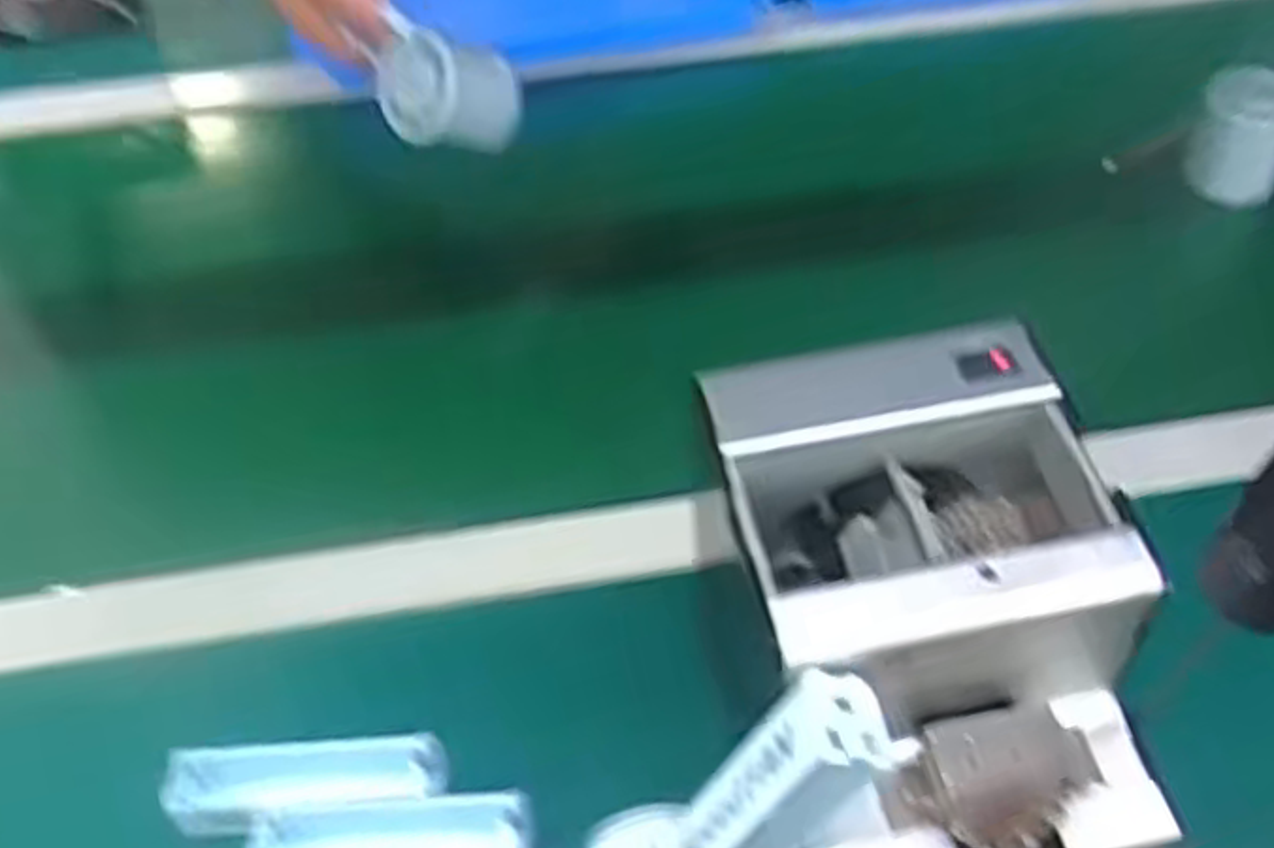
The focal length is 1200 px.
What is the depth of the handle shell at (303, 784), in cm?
47.3
